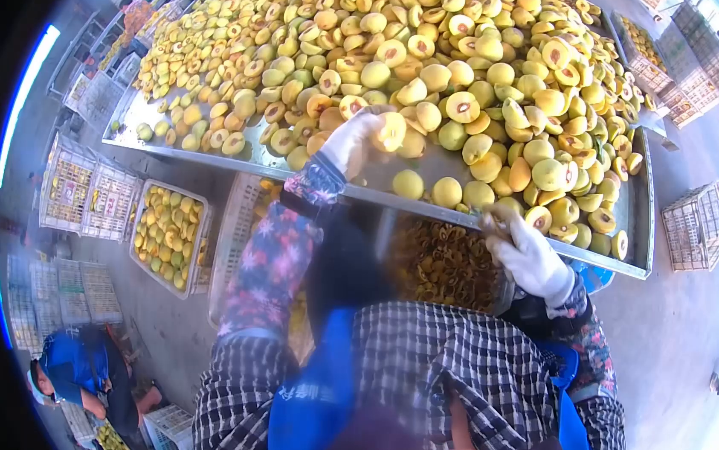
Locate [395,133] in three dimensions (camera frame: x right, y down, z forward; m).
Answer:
(0.049, -0.132, 0.359)

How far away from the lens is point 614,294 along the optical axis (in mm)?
642

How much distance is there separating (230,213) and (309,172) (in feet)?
1.884

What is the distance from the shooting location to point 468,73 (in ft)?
1.391

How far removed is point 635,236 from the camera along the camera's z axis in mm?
353

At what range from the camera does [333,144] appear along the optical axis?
0.322 metres

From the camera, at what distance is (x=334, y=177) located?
0.335m

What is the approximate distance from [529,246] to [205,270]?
1.014 metres

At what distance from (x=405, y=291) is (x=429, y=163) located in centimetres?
34.7

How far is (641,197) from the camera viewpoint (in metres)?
0.355

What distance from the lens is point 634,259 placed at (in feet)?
1.107

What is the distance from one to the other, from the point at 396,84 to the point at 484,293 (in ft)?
1.867

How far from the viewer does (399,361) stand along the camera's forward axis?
0.753 feet

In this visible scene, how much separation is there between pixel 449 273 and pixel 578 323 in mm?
424

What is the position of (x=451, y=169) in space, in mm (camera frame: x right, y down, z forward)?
(177, -109, 481)

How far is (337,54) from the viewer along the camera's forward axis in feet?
1.873

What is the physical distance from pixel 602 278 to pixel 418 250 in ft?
1.794

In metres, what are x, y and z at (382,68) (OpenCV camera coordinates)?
(0.037, -0.324, 0.475)
